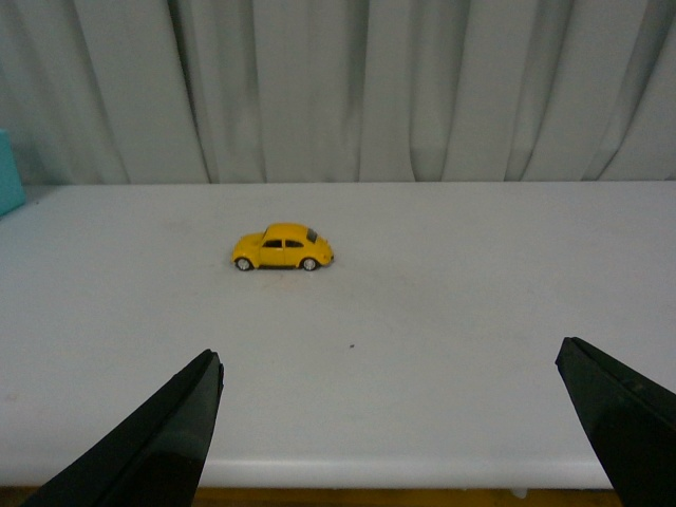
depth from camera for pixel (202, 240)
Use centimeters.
The depth is 55.3cm.
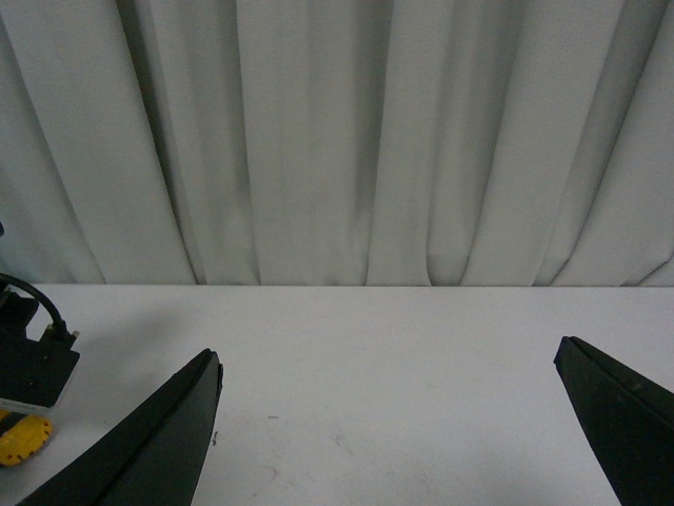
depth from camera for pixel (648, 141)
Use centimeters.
The depth is 43.2cm.
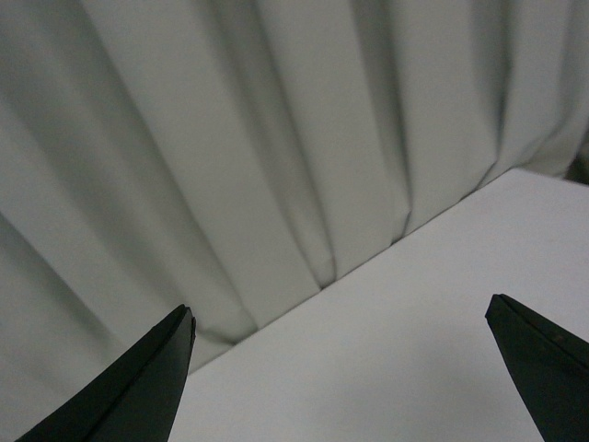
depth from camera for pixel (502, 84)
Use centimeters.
The depth is 46.6cm.
